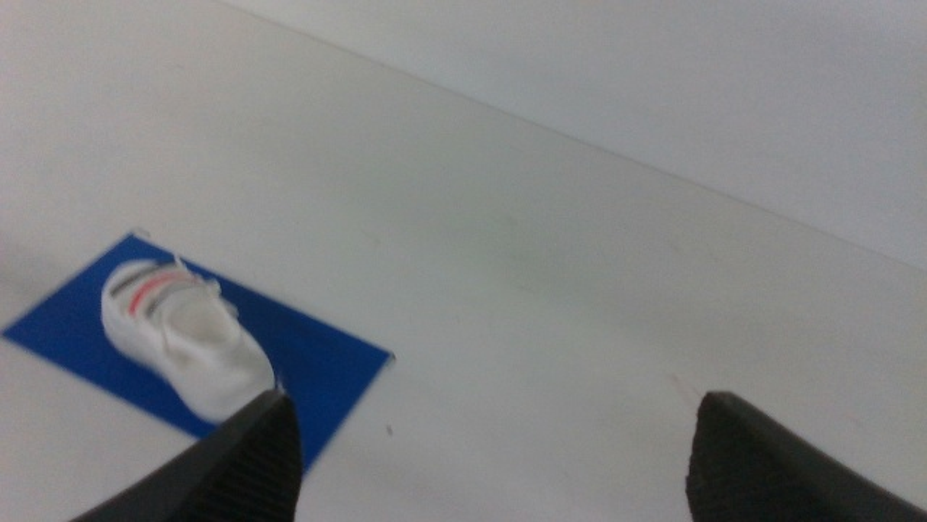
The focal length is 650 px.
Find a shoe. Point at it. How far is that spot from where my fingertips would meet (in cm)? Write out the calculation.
Where the fingertips would meet: at (494, 441), depth ≈ 11.9 cm
Shoe: at (181, 337), depth ≈ 34.1 cm
Ahead = object depth - fingertip depth = 34.1 - 11.9 = 22.2 cm
Right of the fingertips ≈ -14.8 cm
Down from the fingertips ≈ 0.6 cm
Total distance = √(ahead² + right² + down²) = √(22.2² + (-14.8)² + 0.6²) = 26.7 cm
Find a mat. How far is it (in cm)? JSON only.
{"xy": [326, 369], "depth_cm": 40.1}
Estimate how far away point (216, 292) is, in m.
0.378
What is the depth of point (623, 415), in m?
0.400
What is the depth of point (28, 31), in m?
0.661
